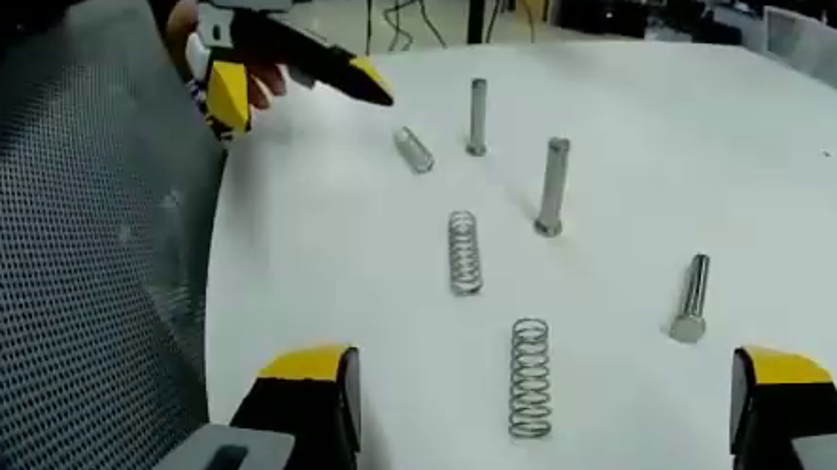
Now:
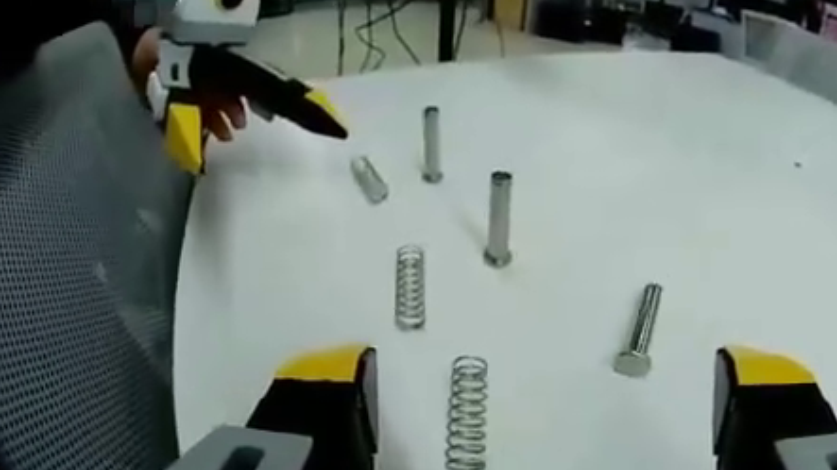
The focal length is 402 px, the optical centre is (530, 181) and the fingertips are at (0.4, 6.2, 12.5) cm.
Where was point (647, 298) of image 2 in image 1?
[696, 267]
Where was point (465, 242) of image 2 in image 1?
[514, 212]
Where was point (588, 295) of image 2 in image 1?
[639, 264]
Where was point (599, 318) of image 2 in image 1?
[649, 287]
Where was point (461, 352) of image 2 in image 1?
[521, 315]
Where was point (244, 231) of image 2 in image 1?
[282, 199]
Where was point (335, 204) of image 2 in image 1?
[378, 174]
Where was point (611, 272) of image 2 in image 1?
[658, 244]
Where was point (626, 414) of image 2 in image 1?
[678, 383]
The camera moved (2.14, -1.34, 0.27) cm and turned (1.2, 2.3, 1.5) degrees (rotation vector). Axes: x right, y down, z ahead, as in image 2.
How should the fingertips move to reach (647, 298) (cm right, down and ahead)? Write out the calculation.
Match in image 1: (696, 267)
Lens distortion: too large to triangulate
Estimated depth: about 21.1 cm
Right of the camera: about 6.5 cm
Down from the camera: about 6.5 cm
Offset = (right, down, depth) - fingertips = (6.5, 6.5, 21.1) - (0.4, 6.2, 12.5) = (6.1, 0.3, 8.6) cm
Between the fingers? no
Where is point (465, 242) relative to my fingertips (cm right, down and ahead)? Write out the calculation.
Match in image 1: (514, 212)
Lens distortion: small
With the camera's turn undone = (514, 212) rotated by (-1.2, -2.3, -1.5) degrees = (499, 221)
Shift in x = 499 - 465 = 34 px
Pixels from centre = 499 - 530 = -31 px
Depth = (focal length * move right - pixels from centre * move ahead) / shift = (402 * 2.14 - (-31) * 0.27) / 34 = (860.28 - (-8.37)) / 34 = 868.65 / 34 = 25.5 cm
Right of the camera = (x - centre x) * depth / focal length = (465 - 530) * 25.5 / 402 = -4.1 cm
Down from the camera = (y - centre y) * depth / focal length = (242 - 181) * 25.5 / 402 = 3.9 cm
Offset = (right, down, depth) - fingertips = (-4.1, 3.9, 25.5) - (0.4, 6.2, 12.5) = (-4.5, -2.3, 13.0) cm
Between the fingers? no
